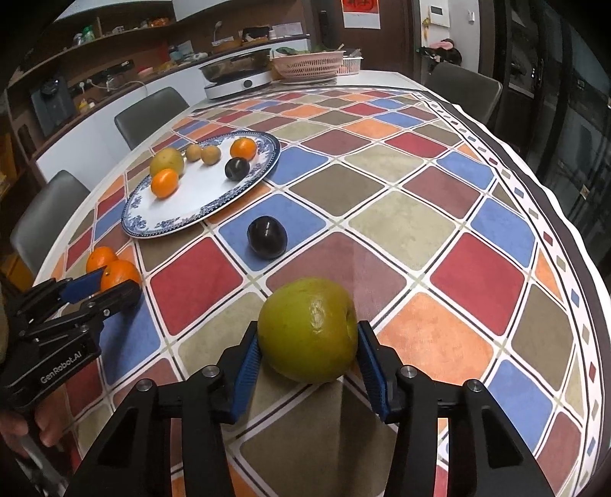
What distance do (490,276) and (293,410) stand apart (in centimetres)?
15.8

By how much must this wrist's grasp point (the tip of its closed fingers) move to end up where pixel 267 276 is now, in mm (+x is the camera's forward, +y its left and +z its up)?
(29, 29, 28)

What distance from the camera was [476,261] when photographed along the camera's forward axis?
0.474ft

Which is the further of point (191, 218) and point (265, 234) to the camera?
point (191, 218)

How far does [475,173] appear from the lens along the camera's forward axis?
213mm

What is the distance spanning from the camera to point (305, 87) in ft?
1.790

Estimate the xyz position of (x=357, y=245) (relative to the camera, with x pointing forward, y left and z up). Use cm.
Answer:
(16.5, -3.4, 1.3)

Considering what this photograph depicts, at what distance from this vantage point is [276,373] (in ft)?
0.385

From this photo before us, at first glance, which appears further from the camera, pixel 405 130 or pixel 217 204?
pixel 405 130

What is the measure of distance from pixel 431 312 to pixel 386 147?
0.704ft

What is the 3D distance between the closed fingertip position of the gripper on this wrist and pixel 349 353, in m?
0.040

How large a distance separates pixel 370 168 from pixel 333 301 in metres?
0.182

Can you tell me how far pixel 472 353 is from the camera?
0.107 metres

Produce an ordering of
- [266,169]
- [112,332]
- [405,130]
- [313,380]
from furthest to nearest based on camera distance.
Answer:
[405,130] > [266,169] > [112,332] > [313,380]

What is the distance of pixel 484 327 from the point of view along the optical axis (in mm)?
115

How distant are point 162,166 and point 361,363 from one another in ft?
0.980

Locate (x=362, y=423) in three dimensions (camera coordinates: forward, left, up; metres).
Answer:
(0.096, -0.027, -0.080)

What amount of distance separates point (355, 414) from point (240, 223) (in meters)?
0.167

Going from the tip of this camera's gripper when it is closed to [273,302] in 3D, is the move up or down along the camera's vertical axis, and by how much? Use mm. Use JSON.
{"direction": "up", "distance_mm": 20}

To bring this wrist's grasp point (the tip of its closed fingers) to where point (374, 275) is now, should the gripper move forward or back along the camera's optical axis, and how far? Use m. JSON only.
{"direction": "forward", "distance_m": 0.019}

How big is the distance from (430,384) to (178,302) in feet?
0.535

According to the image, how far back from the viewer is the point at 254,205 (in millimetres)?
207

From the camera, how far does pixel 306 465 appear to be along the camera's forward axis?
0.085 meters

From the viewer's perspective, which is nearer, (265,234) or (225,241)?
(265,234)

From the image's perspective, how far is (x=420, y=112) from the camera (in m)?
0.349

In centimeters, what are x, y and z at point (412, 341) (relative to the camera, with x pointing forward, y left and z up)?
(11.9, -5.8, -4.4)

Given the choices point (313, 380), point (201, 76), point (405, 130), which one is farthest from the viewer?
point (201, 76)
